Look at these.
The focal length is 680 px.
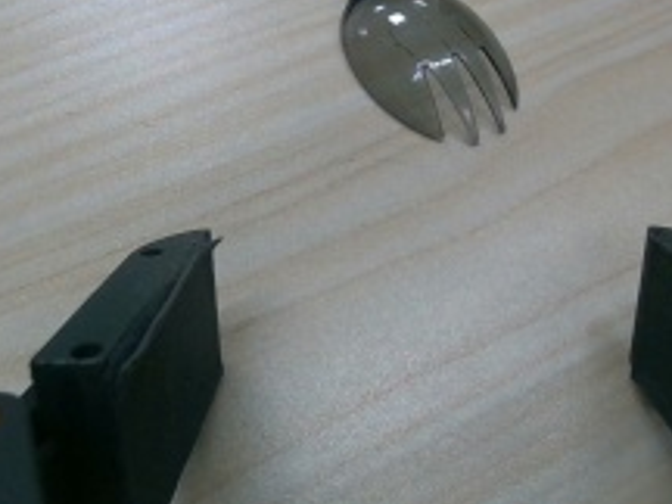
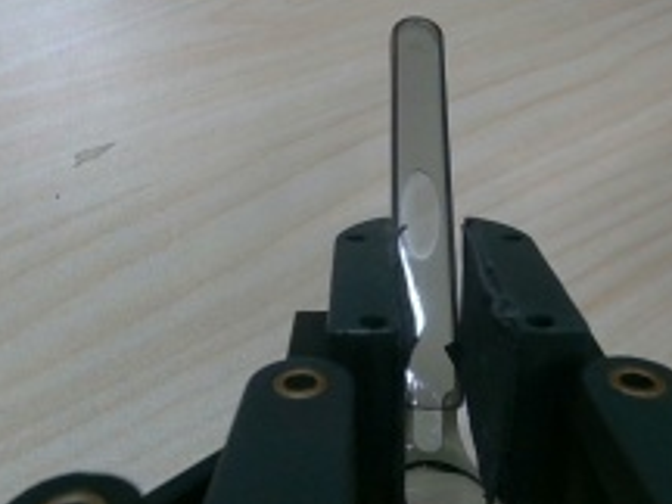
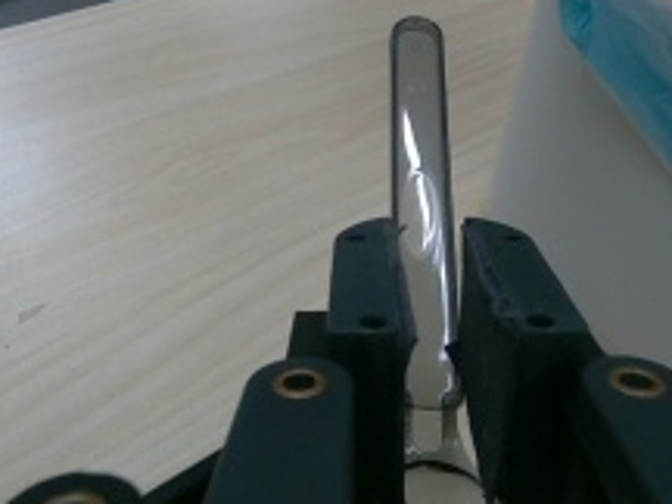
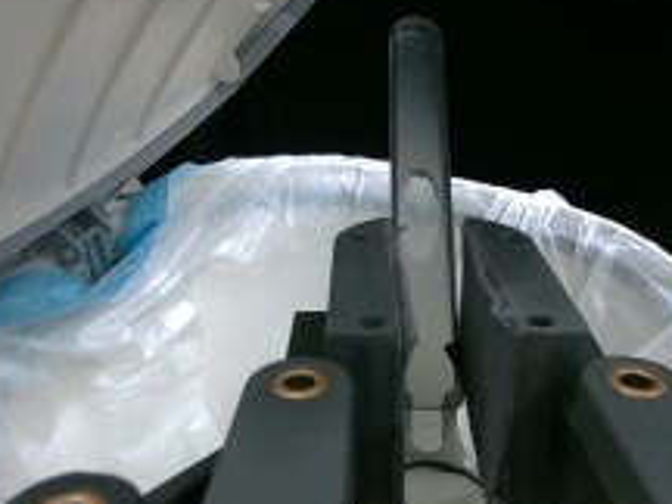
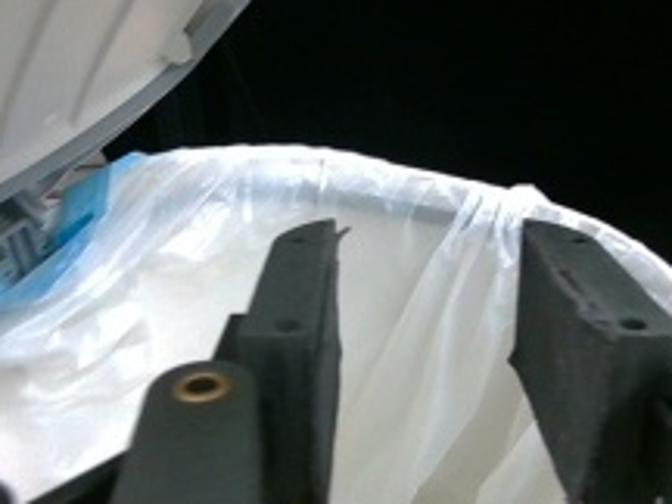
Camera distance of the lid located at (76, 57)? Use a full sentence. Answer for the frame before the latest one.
The estimated depth of the lid located at (76, 57) from the camera is 16 cm.
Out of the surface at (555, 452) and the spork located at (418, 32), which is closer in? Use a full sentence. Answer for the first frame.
The surface at (555, 452) and the spork located at (418, 32) differ in depth, and the closer of them is the surface at (555, 452).
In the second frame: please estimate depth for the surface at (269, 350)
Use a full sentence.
The distance between the lens and the surface at (269, 350) is 16 cm.
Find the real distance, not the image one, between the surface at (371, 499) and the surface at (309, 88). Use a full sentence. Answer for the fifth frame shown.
A string stretched from the surface at (371, 499) to the surface at (309, 88) would measure 49 cm.
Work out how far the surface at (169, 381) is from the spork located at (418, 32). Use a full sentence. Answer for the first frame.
The segment joining the surface at (169, 381) and the spork located at (418, 32) has a length of 9 cm.
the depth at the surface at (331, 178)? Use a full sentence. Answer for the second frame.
From where the picture was taken, the surface at (331, 178) is about 18 cm away.
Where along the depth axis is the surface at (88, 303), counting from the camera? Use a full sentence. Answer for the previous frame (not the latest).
Relative to the camera, the surface at (88, 303) sits at a depth of 21 cm.
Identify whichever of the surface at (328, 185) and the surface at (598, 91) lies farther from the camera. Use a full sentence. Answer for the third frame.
Of the surface at (328, 185) and the surface at (598, 91), the one with the larger depth is the surface at (328, 185).
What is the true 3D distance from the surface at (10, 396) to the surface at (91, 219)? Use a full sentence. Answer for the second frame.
The actual distance between the surface at (10, 396) and the surface at (91, 219) is close to 5 cm.
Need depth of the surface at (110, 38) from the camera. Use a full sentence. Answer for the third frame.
From the lens, the surface at (110, 38) is about 38 cm away.
